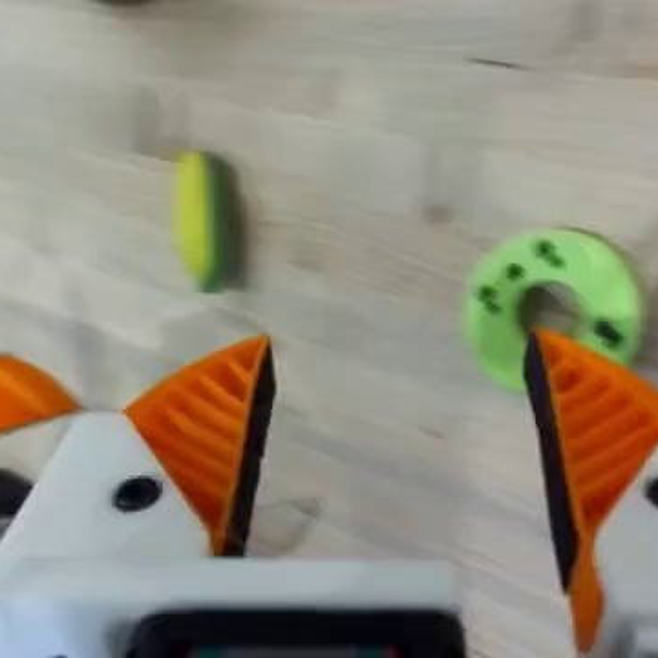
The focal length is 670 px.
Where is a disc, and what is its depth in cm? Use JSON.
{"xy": [554, 300], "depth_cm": 35.5}
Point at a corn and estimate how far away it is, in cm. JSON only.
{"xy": [201, 216], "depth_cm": 42.2}
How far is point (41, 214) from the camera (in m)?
0.526
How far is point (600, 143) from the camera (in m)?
0.339
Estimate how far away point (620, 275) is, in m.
0.324
